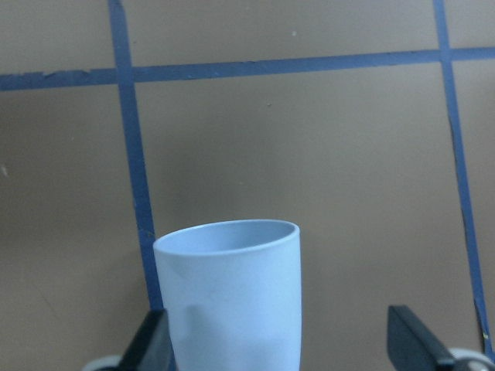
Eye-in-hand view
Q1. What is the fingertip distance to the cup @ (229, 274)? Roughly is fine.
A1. 3 cm

